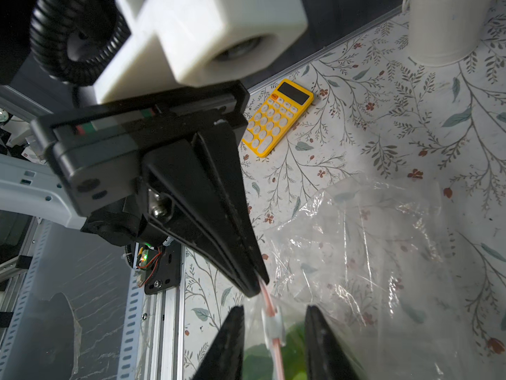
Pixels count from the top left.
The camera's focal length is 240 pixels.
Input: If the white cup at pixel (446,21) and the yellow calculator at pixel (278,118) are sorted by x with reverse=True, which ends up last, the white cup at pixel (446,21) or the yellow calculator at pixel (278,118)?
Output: the yellow calculator
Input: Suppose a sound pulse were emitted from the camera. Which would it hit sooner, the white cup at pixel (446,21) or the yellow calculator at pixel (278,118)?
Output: the white cup
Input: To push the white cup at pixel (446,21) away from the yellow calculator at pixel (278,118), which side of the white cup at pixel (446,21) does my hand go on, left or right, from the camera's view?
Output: left
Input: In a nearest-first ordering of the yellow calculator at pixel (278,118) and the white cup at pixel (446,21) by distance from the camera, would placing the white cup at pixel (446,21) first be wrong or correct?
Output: correct
